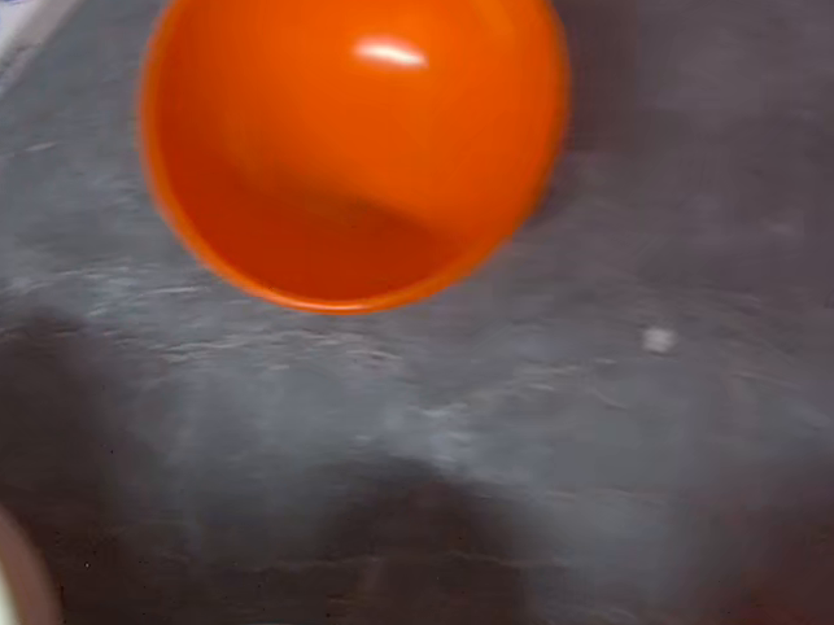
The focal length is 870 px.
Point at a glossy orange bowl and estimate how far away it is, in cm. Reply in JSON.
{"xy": [354, 74], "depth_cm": 27.4}
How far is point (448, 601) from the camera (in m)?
0.250
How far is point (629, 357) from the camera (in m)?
0.263
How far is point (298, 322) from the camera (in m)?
0.275
